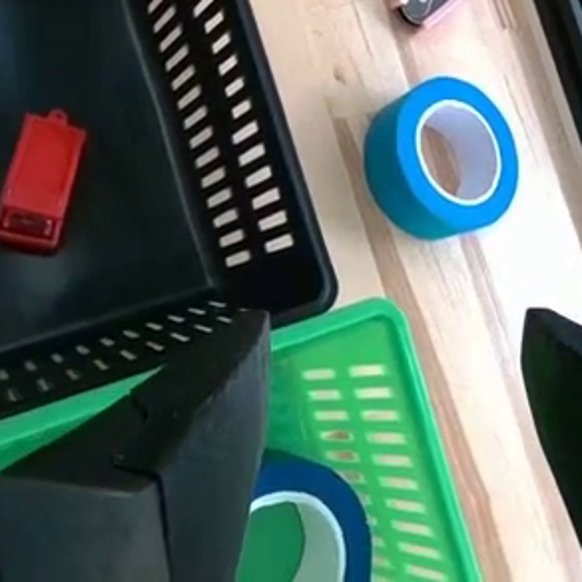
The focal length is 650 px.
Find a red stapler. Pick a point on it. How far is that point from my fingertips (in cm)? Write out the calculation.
Where the fingertips would meet: at (405, 335), depth ≈ 10.9 cm
Red stapler: at (36, 180), depth ≈ 17.5 cm
Forward = object depth − fingertip depth = 17.5 − 10.9 = 6.6 cm
Right of the fingertips ≈ -9.4 cm
Down from the fingertips ≈ -3.1 cm
Straight-line distance = √(forward² + right² + down²) = √(6.6² + (-9.4)² + (-3.1)²) = 11.9 cm
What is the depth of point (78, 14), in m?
0.211
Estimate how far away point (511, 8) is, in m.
0.319
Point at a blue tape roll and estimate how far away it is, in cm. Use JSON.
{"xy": [291, 533], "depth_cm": 21.0}
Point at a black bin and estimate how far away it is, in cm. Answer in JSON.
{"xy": [194, 102], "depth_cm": 20.6}
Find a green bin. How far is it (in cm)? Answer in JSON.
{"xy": [353, 423], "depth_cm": 20.5}
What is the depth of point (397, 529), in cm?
19.8
